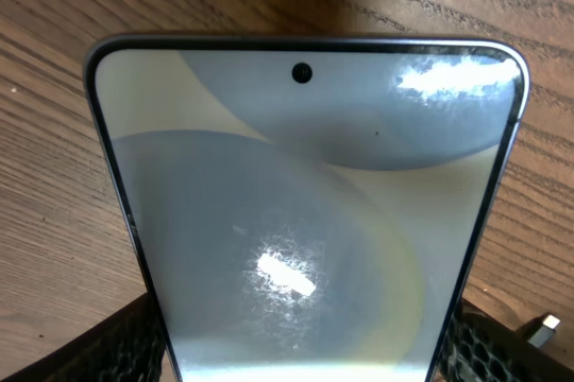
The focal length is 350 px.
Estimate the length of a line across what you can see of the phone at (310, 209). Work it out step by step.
Actual span ≈ 7.5 cm
Edges: (123, 207), (488, 212)
Span in the image = √((488 − 123)² + (212 − 207)²) = 365 px
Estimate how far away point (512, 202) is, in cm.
15.6
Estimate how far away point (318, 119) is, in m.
0.061
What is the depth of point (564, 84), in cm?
12.5
